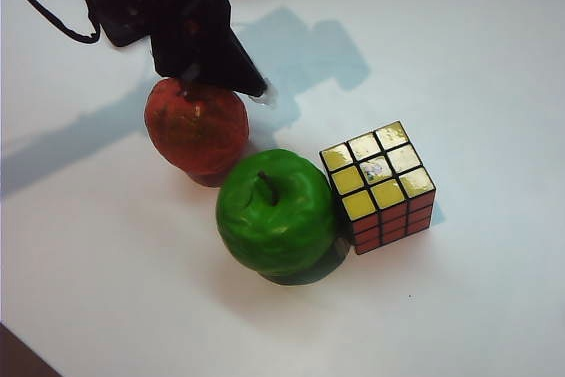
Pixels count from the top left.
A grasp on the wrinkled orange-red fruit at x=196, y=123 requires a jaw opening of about 71 millimeters.
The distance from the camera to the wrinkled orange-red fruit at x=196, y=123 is 303 millimeters.
